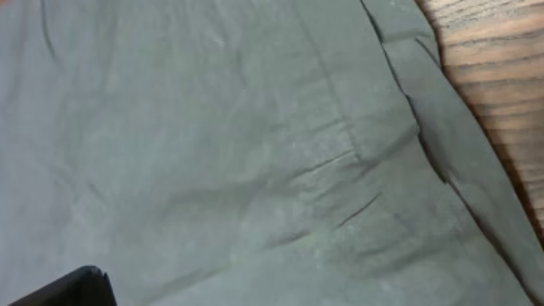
The distance from the camera to the spot at column 439, row 303 is 9 inches.
The camera sees the spot at column 158, row 156 at a depth of 12 inches.
In camera coordinates, the spot at column 333, row 266 has a depth of 10 inches.
The camera sees the spot at column 376, row 274 at a depth of 10 inches.
The spot at column 376, row 28 is at a depth of 8 inches.
